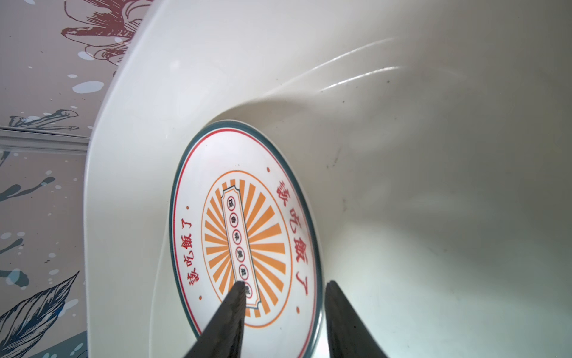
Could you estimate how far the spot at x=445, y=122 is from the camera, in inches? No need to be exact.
approximately 4 in
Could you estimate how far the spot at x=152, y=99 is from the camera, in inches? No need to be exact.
approximately 6 in
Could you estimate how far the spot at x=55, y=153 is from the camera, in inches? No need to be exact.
approximately 21 in
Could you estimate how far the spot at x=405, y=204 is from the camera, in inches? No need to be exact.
approximately 4 in
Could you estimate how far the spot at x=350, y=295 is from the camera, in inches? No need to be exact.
approximately 5 in
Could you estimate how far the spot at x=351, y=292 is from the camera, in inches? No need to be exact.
approximately 5 in
